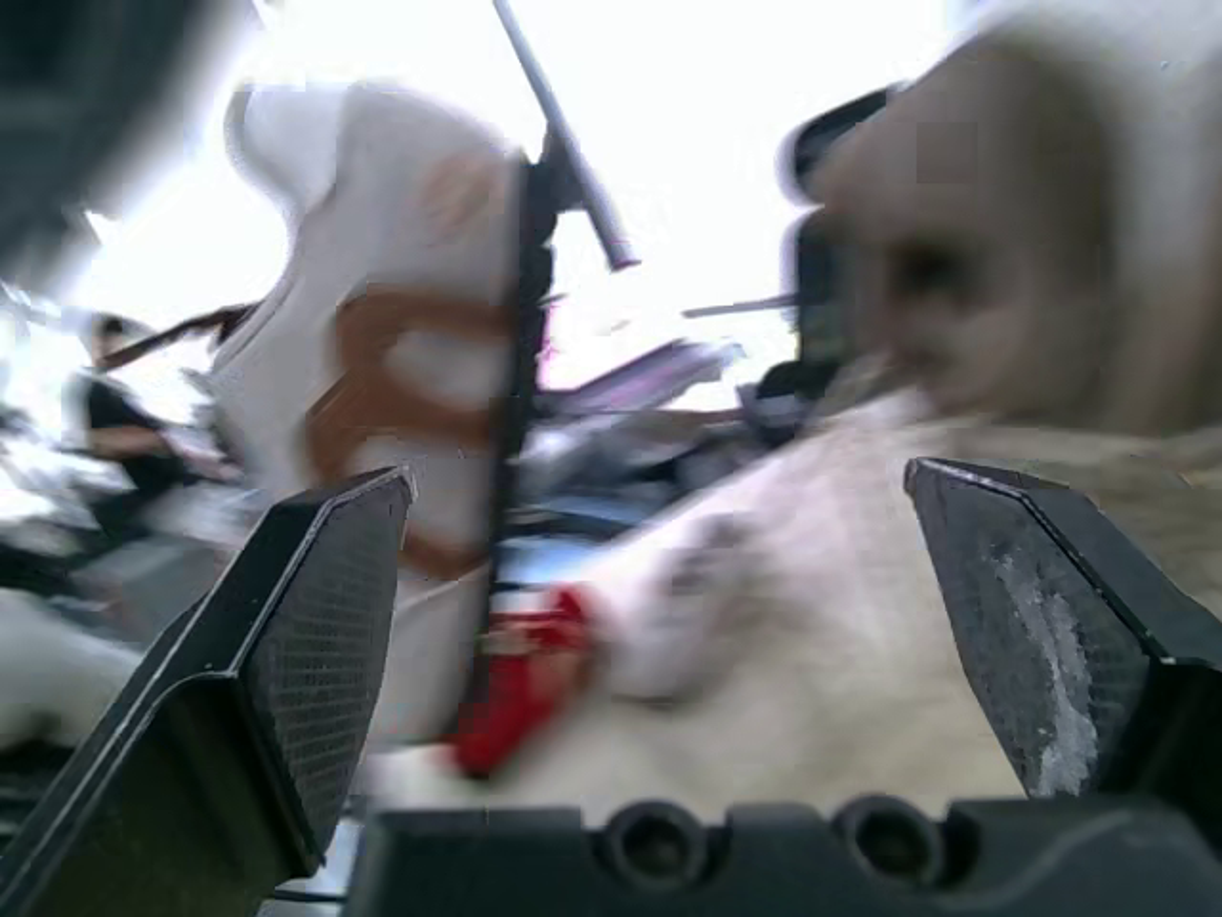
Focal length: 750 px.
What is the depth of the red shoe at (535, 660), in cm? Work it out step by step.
Physical size: about 14.9 cm
Edges: (496, 770), (561, 588)
Size in the image = sqrt((561 - 496)^2 + (770 - 588)^2) = 193 px
Depth = focal length * physical size / size in the image = 750 * 14.9 / 193 = 57.9 cm
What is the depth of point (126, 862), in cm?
5.2
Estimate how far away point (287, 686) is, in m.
0.065
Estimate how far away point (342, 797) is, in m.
0.074
